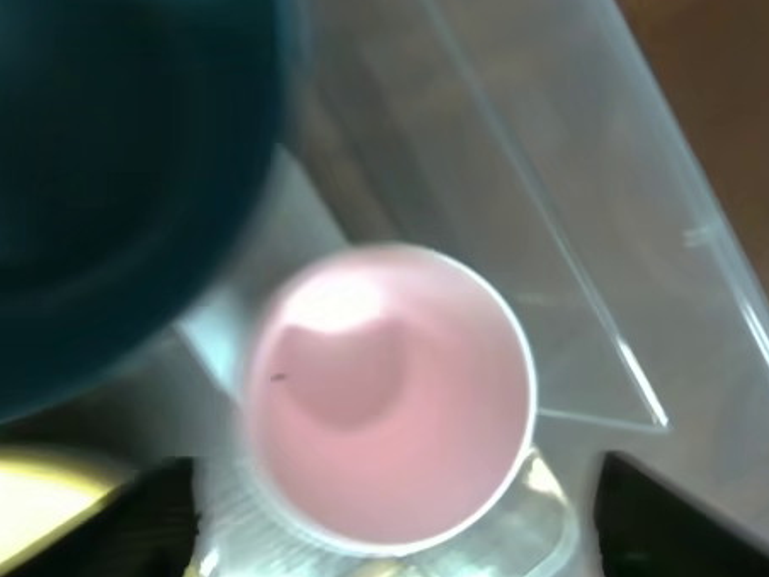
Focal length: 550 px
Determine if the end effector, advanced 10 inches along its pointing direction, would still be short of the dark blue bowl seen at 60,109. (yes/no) No
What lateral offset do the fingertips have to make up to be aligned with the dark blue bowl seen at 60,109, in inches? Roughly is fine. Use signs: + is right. -4
